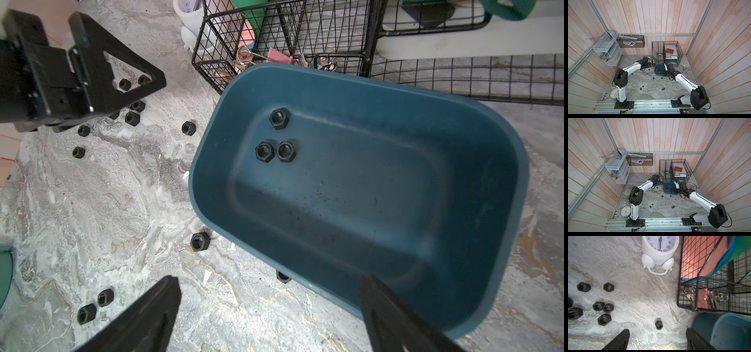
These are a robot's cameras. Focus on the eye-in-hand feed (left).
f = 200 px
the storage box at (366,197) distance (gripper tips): 153 mm
